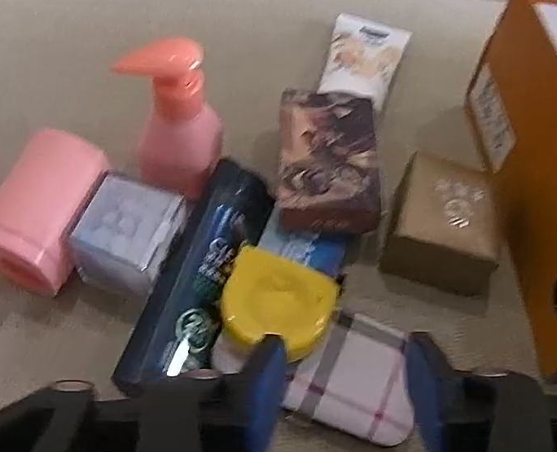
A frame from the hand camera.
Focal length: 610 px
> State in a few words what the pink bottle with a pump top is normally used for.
Dispensing liquid soap or lotion
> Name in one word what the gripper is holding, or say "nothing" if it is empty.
Nothing
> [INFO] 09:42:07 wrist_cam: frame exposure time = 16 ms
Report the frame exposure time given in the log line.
The frame exposure time is 16 ms.
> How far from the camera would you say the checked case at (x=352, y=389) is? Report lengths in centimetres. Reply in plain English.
It's 26.2 cm away.
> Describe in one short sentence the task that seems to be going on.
The gripper seems to be reaching toward a cluster of small household items to pick one up.
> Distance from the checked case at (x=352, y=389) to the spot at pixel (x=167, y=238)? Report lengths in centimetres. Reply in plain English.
Estimated: 10.8 cm.
